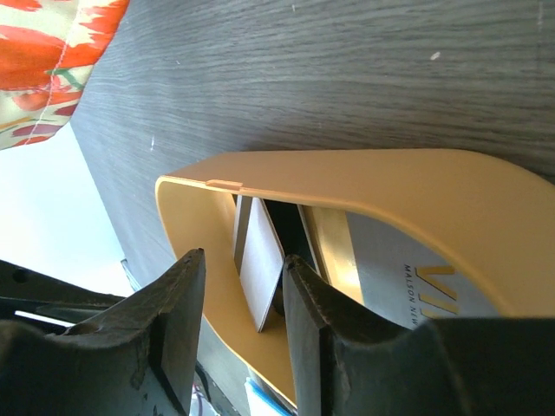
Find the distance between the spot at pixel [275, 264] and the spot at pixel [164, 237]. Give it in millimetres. about 277mm
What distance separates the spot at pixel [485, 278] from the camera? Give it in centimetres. about 6.5cm
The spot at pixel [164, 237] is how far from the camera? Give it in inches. about 16.2in
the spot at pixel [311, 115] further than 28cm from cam no
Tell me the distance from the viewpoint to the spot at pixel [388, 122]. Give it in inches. about 4.6in
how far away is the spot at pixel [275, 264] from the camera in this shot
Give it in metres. about 0.166m
